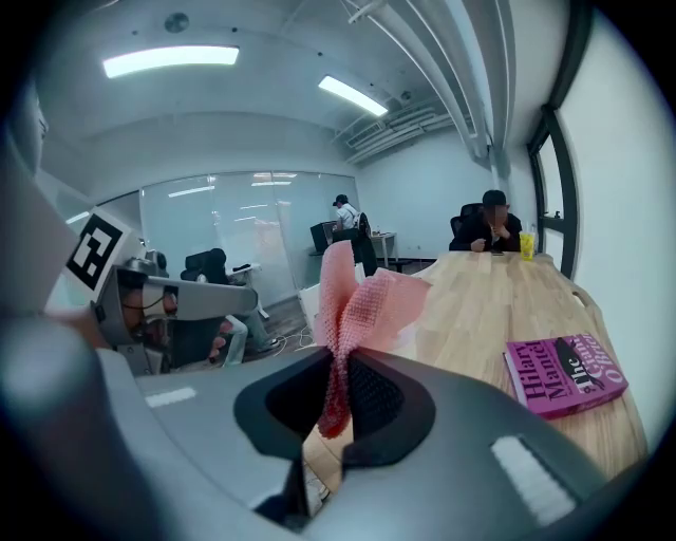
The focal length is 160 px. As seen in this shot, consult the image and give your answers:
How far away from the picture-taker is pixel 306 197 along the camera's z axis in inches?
122.10

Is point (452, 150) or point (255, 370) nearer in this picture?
point (255, 370)

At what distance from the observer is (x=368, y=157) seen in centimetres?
366.6

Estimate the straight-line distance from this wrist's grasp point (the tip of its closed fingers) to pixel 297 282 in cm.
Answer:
305.4

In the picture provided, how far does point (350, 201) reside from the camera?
391.5 centimetres

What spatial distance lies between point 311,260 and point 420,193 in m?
2.751

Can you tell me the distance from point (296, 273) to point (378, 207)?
8.633 ft

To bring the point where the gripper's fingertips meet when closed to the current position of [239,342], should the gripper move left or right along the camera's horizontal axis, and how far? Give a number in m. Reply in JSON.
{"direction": "left", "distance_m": 0.905}

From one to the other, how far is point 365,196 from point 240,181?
9.962 ft

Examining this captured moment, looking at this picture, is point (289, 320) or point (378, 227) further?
point (378, 227)

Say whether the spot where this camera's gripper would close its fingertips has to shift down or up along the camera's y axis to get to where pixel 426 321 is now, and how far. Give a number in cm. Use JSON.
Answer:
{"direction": "down", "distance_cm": 10.1}

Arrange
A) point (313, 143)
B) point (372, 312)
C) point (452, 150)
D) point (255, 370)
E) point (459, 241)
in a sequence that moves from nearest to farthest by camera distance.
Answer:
1. point (255, 370)
2. point (372, 312)
3. point (459, 241)
4. point (452, 150)
5. point (313, 143)

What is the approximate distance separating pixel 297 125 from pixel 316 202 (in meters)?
1.809

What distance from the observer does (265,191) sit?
8.372ft

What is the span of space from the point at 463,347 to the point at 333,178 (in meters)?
4.019

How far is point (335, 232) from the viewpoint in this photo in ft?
5.341

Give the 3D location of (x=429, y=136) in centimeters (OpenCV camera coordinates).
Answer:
(182.3, -269.6, 246.2)

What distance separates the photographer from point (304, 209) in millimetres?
3091

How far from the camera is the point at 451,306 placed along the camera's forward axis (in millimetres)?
436

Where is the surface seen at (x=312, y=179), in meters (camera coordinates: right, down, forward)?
(-0.620, -1.919, 3.150)

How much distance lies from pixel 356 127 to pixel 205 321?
13.828 feet

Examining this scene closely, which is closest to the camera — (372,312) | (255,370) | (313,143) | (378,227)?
(255,370)

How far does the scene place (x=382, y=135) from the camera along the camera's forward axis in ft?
8.740

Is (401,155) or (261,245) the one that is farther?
(401,155)

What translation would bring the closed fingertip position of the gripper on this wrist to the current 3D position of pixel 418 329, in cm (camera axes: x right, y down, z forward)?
(21.6, 11.2, 27.8)

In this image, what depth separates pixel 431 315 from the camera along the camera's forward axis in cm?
42.7

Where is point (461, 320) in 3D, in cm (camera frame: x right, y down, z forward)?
(33.0, 14.6, 36.3)
